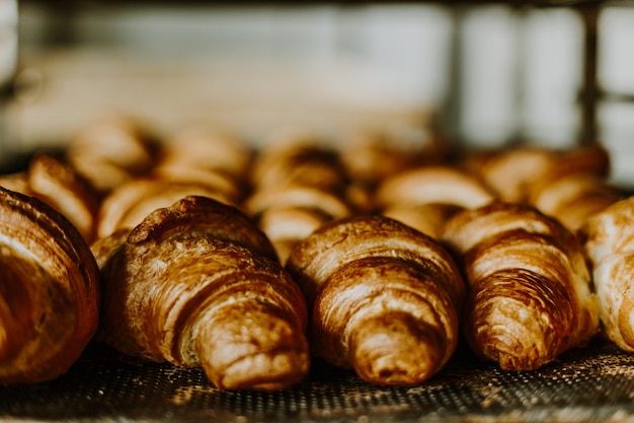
Prompt: Width of the croissant located at (204, 297) please. Use meters. Return JSON.
Response: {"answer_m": 0.072}

Prompt: depth of the croissant located at (204, 297)
Use meters. Return JSON.
Response: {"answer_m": 0.501}

